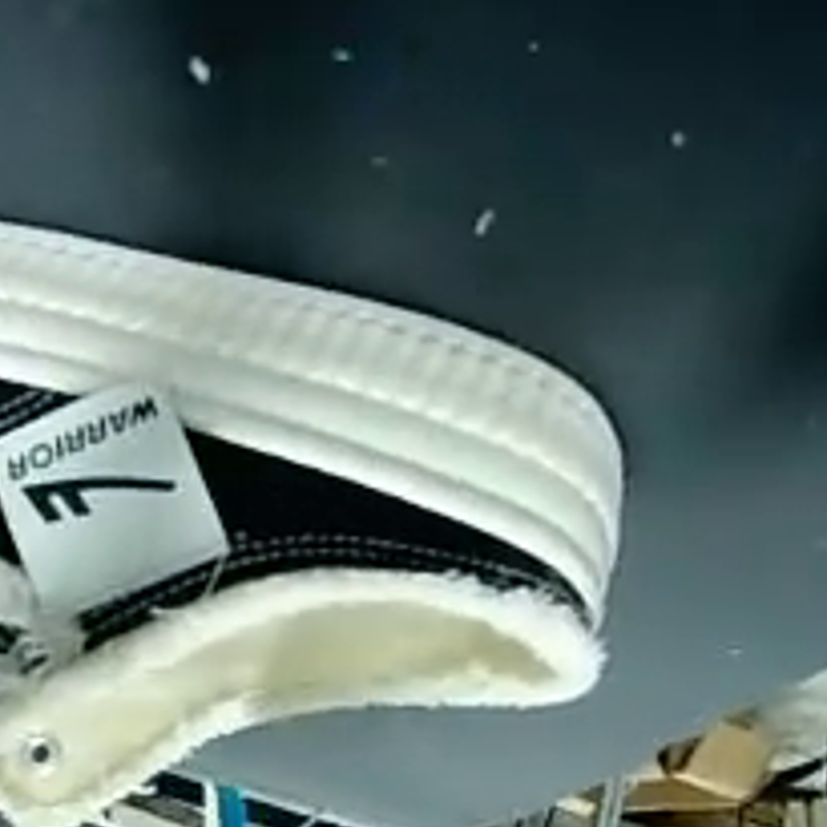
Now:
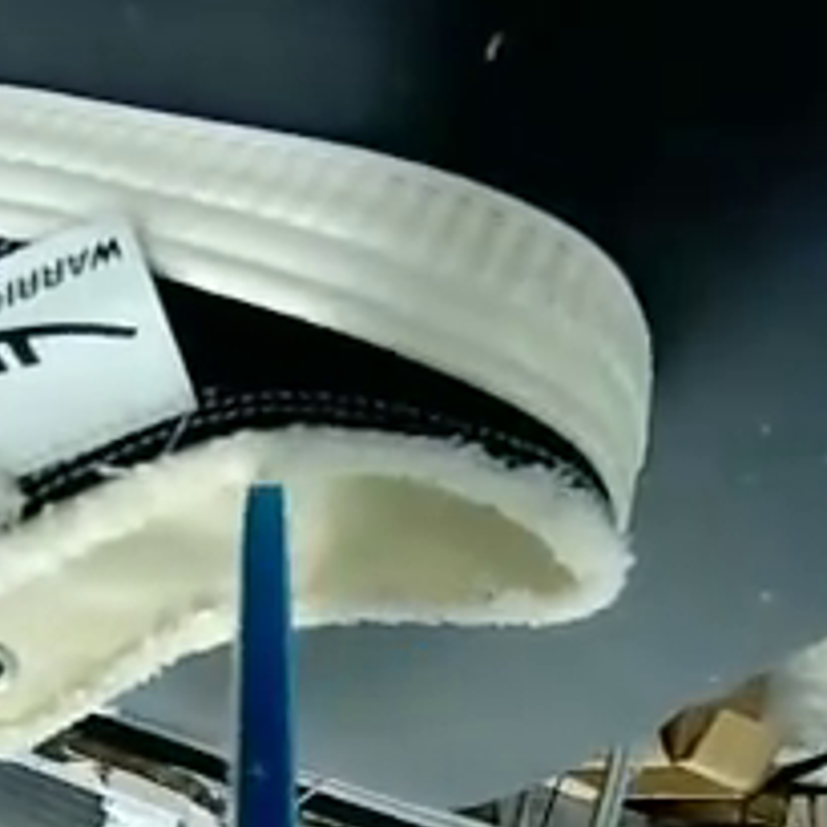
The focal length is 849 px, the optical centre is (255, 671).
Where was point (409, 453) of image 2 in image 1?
[415, 586]
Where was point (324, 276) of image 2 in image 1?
[337, 428]
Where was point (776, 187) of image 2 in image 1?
[735, 332]
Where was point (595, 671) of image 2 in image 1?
[578, 725]
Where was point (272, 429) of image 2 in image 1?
[297, 571]
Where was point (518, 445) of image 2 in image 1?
[507, 572]
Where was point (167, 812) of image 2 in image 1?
out of view
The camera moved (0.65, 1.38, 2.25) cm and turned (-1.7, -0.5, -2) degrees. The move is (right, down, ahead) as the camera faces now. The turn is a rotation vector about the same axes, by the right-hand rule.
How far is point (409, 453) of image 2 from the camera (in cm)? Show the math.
Same point in image 1: (415, 586)
Lens distortion: small
Corrected for the turn = (415, 586) rotated by (1.7, 0.5, 2) degrees = (427, 566)
Shift in y = 566 - 453 = 113 px
Pixels from centre = 566 - 671 = -105 px
Depth = (focal length * move down - pixels from centre * move ahead) / shift = (849 * 1.38 - (-105) * 2.25) / 113 = (1171.62 - (-236.25)) / 113 = 1407.87 / 113 = 12.5 cm
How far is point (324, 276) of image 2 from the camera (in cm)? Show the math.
Same point in image 1: (337, 428)
Lens distortion: too large to triangulate
Estimated depth ≈ 11.6 cm
